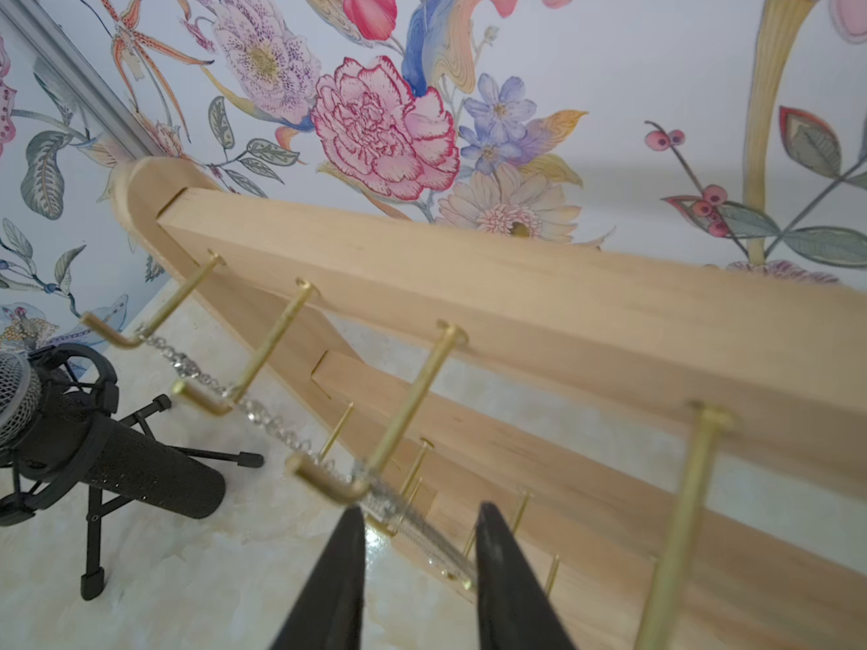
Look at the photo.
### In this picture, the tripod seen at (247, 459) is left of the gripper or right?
Left

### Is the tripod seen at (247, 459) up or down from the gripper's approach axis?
Down

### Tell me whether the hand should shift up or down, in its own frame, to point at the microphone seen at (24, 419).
Down

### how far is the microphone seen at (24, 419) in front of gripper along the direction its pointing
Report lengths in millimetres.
115 millimetres

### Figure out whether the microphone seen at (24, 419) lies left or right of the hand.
Left

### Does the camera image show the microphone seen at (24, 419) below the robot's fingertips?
No

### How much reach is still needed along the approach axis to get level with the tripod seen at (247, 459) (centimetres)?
22.0 centimetres

